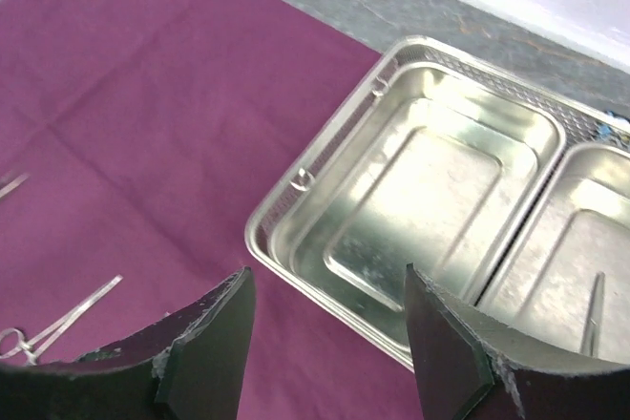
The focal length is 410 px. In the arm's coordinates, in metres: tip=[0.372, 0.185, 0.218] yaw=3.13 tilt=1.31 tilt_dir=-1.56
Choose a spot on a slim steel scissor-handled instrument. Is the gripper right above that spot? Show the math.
Slim steel scissor-handled instrument: at (24, 346)
Spot straight below the gripper: (351, 354)
Error right in the image ≈ -0.293 m
Error up in the image ≈ 0.010 m
Image right, in the arm's axes = (cos(yaw), sin(yaw)) = (cos(3.13), sin(3.13)) = (-1.000, 0.012)
Image up, in the arm's axes = (-sin(yaw), cos(yaw)) = (-0.012, -1.000)
Move = error right × image right + error up × image up = -0.293 × (-1.000, 0.012) + 0.010 × (-0.012, -1.000) = (0.293, -0.014) m
Target = tip + move = (0.372, 0.185) + (0.293, -0.014) = (0.665, 0.171) m
Distance to move = √(0.293² + (-0.014)²) = 0.293 m
Lined up (within 0.02 m)? 0.293 ≥ 0.02, so no
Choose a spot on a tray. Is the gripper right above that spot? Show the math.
Tray: at (625, 221)
Spot straight below the gripper: (351, 354)
Error right in the image ≈ 0.237 m
Error up in the image ≈ 0.106 m
Image right, in the arm's axes = (cos(yaw), sin(yaw)) = (cos(3.13), sin(3.13)) = (-1.000, 0.012)
Image up, in the arm's axes = (-sin(yaw), cos(yaw)) = (-0.012, -1.000)
Move = error right × image right + error up × image up = 0.237 × (-1.000, 0.012) + 0.106 × (-0.012, -1.000) = (-0.238, -0.103) m
Target = tip + move = (0.372, 0.185) + (-0.238, -0.103) = (0.134, 0.082) m
Distance to move = √((-0.238)² + (-0.103)²) = 0.259 m
Lined up (within 0.02 m)? 0.259 ≥ 0.02, so no
